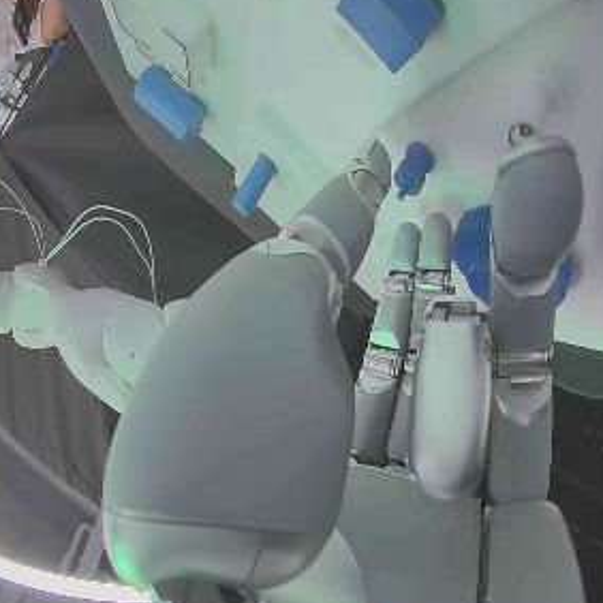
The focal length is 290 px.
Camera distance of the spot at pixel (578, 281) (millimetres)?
100 mm
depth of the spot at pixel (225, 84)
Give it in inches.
6.8 in
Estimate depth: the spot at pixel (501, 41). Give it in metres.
0.055 m
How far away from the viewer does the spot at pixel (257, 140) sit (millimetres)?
203 mm
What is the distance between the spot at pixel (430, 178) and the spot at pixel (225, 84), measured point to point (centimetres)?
14.1 cm
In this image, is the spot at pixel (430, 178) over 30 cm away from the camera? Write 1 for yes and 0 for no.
0
